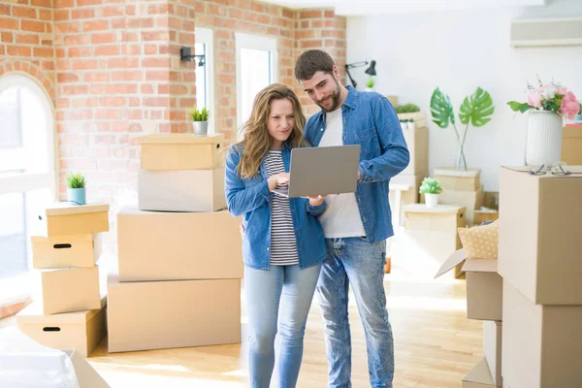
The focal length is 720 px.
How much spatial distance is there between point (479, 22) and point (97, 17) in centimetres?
327

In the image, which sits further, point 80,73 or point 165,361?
point 80,73

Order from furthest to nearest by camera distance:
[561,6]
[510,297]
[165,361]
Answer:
[561,6]
[165,361]
[510,297]

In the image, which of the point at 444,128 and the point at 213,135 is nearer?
the point at 213,135

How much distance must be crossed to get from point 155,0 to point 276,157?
2.29 metres

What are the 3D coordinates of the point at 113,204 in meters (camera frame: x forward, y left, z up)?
(4.89, 1.21, -0.07)

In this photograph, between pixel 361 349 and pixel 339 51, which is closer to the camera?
pixel 361 349

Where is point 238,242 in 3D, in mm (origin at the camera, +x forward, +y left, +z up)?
(3969, 292, -265)

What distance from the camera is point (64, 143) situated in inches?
195

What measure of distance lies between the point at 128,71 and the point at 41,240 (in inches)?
54.2

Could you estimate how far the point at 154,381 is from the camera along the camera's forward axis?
352 centimetres

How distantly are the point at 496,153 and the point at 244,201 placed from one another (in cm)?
420

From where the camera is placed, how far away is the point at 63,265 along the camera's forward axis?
3.89m

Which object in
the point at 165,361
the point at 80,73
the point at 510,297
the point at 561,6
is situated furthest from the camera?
the point at 561,6

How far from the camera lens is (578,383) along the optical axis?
2016mm

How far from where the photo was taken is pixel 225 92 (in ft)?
18.4

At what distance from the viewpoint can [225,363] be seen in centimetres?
375

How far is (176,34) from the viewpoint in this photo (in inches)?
182

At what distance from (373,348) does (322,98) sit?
0.99 m

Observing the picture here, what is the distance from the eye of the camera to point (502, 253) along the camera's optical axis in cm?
227

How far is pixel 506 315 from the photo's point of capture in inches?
91.7

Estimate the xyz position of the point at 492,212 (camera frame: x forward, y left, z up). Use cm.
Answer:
(595, -167, -16)

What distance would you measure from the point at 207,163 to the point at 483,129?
10.6ft
